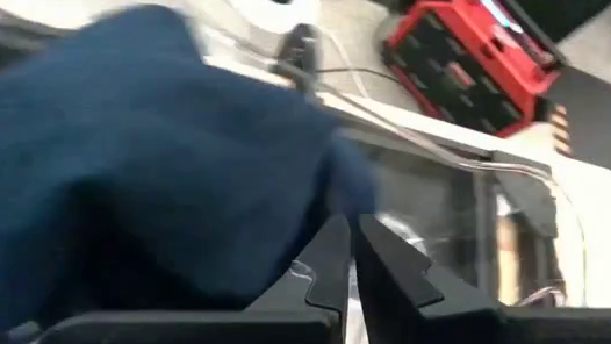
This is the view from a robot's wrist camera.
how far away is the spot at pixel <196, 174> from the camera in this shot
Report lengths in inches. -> 4.2 inches.
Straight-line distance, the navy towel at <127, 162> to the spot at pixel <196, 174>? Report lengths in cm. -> 1.8 centimetres.
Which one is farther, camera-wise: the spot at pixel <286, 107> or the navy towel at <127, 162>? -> The spot at pixel <286, 107>.
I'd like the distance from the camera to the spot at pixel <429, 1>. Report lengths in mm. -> 1121 millimetres.
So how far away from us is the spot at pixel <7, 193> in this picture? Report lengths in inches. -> 3.7 inches.
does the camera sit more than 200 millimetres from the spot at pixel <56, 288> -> No.
